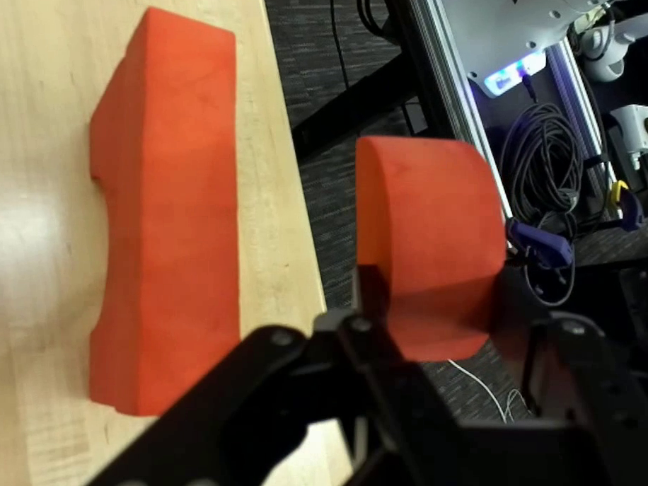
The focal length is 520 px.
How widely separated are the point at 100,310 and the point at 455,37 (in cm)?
54.6

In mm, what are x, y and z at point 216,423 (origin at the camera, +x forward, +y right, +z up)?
(91, -19, -31)

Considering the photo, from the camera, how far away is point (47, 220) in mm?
278

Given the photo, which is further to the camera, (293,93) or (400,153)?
(293,93)

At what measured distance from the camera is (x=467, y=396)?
6.102ft

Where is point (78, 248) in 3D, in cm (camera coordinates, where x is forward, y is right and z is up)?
(28.4, -13.1, -0.3)

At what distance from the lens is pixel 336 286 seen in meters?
1.638

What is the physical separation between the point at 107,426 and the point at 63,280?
79 millimetres

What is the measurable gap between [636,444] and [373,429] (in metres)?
0.044

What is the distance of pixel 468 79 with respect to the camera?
2.195 feet

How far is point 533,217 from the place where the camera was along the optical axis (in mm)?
663

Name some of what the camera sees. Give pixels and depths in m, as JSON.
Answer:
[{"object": "small red block", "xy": [440, 223], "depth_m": 0.156}, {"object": "arch block", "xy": [187, 215], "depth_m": 0.196}]

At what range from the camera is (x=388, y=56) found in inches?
77.88

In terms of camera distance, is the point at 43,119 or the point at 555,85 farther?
the point at 555,85

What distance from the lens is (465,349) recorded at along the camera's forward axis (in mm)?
164

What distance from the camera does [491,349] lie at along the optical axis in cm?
198.1

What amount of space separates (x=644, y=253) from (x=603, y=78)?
2.471m

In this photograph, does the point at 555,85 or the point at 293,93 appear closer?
the point at 555,85
